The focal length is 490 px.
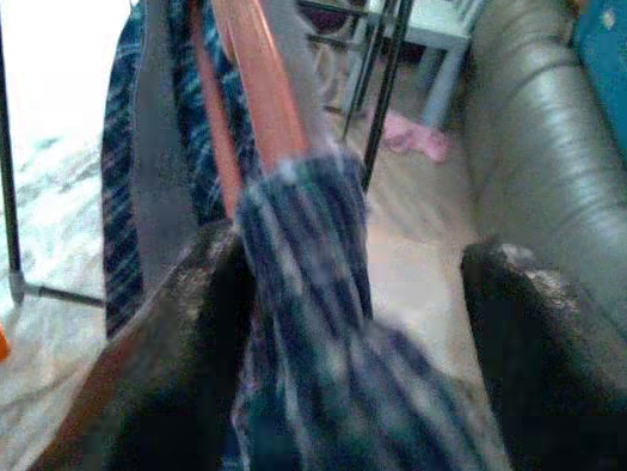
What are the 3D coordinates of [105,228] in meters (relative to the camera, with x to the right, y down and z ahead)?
(-0.093, -0.003, 0.215)

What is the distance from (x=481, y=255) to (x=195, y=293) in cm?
5.2

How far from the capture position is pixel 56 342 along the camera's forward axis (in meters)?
0.856

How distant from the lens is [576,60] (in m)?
0.830

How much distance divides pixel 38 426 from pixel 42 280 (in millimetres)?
263

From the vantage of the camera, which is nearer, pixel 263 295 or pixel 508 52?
pixel 263 295

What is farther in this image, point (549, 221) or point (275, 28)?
point (549, 221)

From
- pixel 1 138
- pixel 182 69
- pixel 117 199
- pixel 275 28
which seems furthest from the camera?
pixel 1 138

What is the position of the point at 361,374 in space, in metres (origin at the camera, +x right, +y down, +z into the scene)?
(0.007, 0.021, 0.073)

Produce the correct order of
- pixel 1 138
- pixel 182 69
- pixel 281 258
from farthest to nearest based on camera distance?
pixel 1 138, pixel 182 69, pixel 281 258

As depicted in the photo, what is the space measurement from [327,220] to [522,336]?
35 millimetres

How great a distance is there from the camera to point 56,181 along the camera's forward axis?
1.052 m

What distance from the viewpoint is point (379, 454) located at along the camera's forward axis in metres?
0.068

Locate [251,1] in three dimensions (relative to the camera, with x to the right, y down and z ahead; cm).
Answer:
(-1.5, -5.7, 11.7)

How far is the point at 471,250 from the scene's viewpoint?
0.097 meters

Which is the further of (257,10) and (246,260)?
(257,10)

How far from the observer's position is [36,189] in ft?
3.372

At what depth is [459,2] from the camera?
1.260 m

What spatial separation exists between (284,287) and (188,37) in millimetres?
125

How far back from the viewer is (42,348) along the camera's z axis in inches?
33.33

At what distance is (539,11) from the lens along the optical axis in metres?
0.973

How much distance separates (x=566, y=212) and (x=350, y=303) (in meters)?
0.667

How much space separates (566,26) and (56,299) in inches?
42.72
